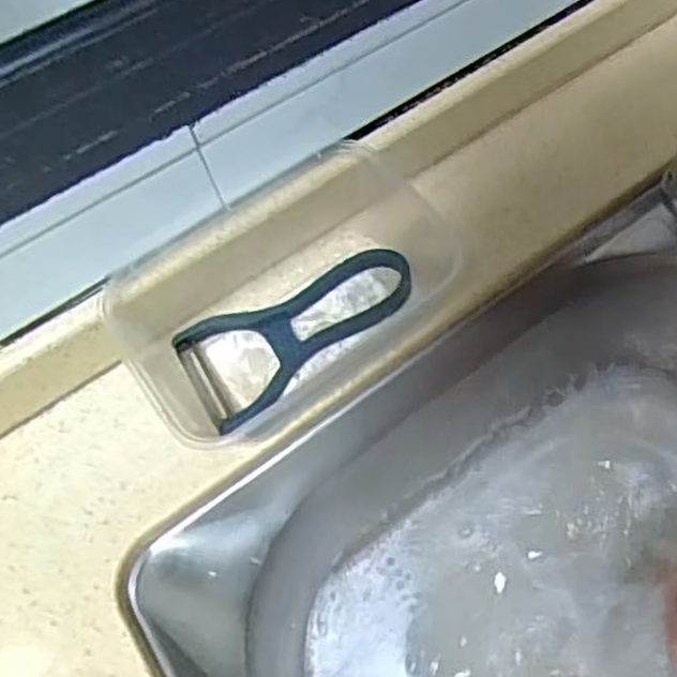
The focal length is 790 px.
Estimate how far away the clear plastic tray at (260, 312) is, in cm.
43.3
